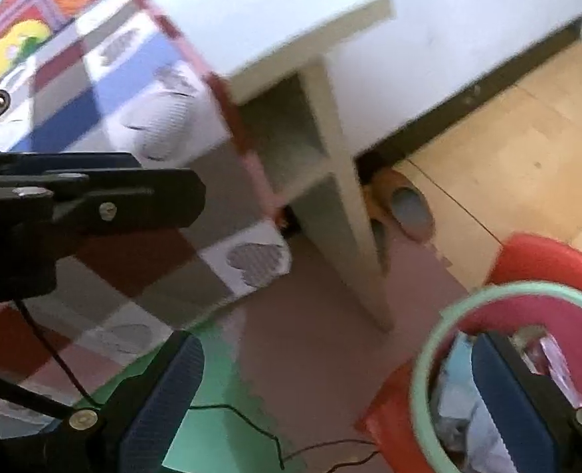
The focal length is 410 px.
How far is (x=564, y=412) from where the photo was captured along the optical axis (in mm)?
67

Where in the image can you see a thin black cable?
(271, 436)

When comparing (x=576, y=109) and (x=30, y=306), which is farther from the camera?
(x=576, y=109)

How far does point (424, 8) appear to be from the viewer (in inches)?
30.67

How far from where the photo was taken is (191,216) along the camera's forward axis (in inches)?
4.97

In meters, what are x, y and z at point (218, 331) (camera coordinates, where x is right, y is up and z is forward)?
(-0.188, -0.240, 1.017)

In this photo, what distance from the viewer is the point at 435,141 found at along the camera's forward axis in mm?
1108

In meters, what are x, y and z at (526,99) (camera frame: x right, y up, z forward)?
(0.741, 0.440, 1.094)

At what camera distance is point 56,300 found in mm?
285

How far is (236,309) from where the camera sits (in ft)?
3.380

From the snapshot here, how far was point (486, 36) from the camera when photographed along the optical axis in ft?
3.073

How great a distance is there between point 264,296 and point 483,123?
2.645ft

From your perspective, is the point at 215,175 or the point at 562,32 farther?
the point at 562,32

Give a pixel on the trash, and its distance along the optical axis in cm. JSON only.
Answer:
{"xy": [446, 405], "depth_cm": 40.4}

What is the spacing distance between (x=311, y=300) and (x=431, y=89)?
63.1 centimetres

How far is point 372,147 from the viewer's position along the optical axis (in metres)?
1.028

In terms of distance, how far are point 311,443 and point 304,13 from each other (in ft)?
2.698

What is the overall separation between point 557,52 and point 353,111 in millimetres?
928

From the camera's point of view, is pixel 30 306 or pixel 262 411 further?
pixel 262 411
